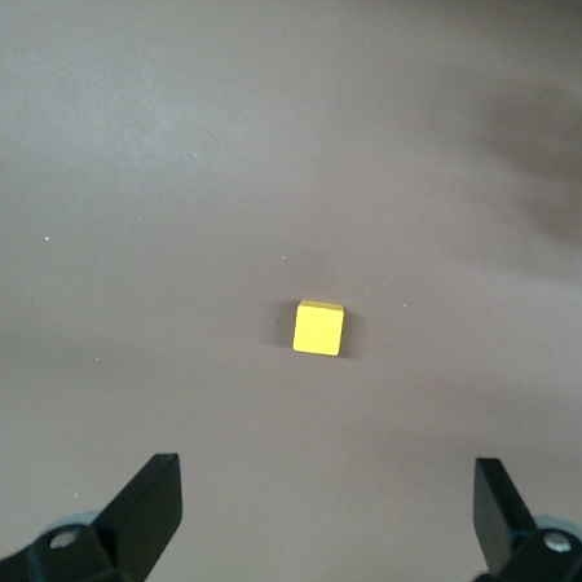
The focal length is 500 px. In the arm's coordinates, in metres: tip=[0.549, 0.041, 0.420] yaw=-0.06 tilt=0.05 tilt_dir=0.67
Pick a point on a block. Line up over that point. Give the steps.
Block: at (320, 326)
Spot straight below the gripper: (338, 315)
Error right in the picture ≈ -0.019 m
Error up in the picture ≈ -0.011 m
Picture right, in the arm's axes = (cos(yaw), sin(yaw)) = (cos(-0.06), sin(-0.06)) = (0.998, -0.060)
Picture up, in the arm's axes = (-sin(yaw), cos(yaw)) = (0.060, 0.998)
Move = error right × picture right + error up × picture up = -0.019 × (0.998, -0.060) + (-0.011) × (0.060, 0.998) = (-0.020, -0.010) m
Target = tip + move = (0.549, 0.041) + (-0.020, -0.010) = (0.529, 0.031) m
Length of the move = √((-0.020)² + (-0.010)²) = 0.022 m
Lined up before the move (within 0.02 m)? 0.022 ≥ 0.02, so no
